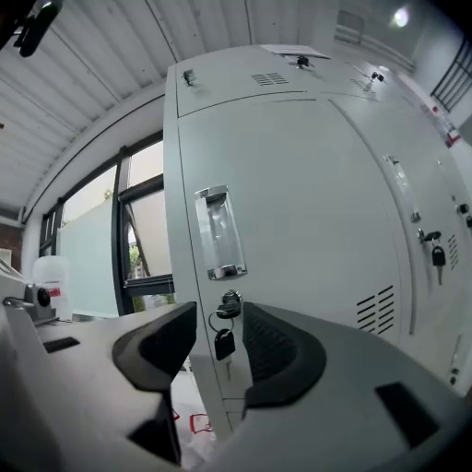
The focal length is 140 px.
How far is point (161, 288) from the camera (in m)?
0.908
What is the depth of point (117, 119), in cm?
101.2
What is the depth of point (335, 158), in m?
0.138
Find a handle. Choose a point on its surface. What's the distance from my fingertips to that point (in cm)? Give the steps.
Where the fingertips would meet: at (208, 300), depth ≈ 10.7 cm
Handle: at (221, 232), depth ≈ 15.3 cm
Ahead = object depth − fingertip depth = 15.3 − 10.7 = 4.6 cm
Right of the fingertips ≈ 1.3 cm
Down from the fingertips ≈ -5.5 cm
Distance = √(ahead² + right² + down²) = √(4.6² + 1.3² + (-5.5)²) = 7.3 cm
